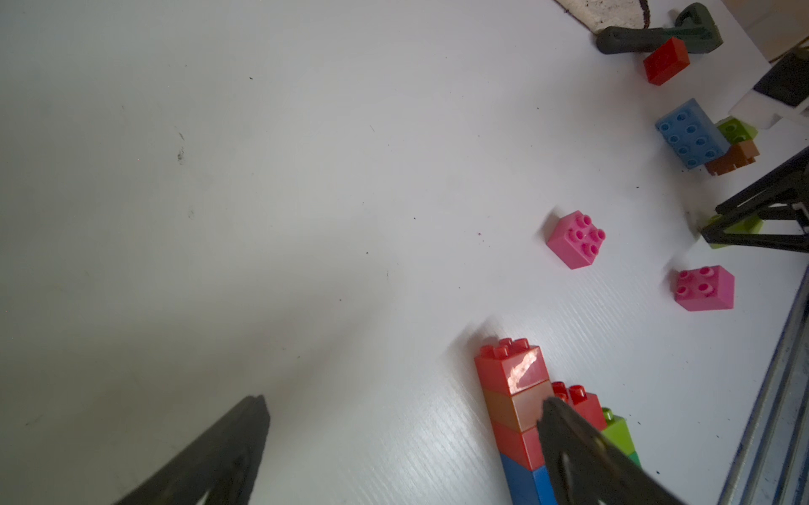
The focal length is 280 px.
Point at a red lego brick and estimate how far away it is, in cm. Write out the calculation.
Position in the image: (664, 64)
Endpoints: (657, 49), (675, 74)
Apparent span = sqrt((675 - 657)**2 + (74 - 49)**2) = 31 px
Actual span ~ 3.7 cm
Distance = focal length * actual span / apparent span = 280 * 3.7 / 31 = 33.4 cm
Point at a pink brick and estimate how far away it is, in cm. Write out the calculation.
Position in the image: (577, 239)
Endpoints: (560, 258), (592, 224)
Apparent span = sqrt((592 - 560)**2 + (258 - 224)**2) = 47 px
Actual span ~ 3.6 cm
Distance = focal length * actual span / apparent span = 280 * 3.6 / 47 = 21.4 cm
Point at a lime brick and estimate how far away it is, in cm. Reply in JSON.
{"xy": [734, 128], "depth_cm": 32.2}
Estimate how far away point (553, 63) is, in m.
0.299
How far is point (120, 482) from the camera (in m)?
0.133
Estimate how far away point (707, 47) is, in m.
0.382
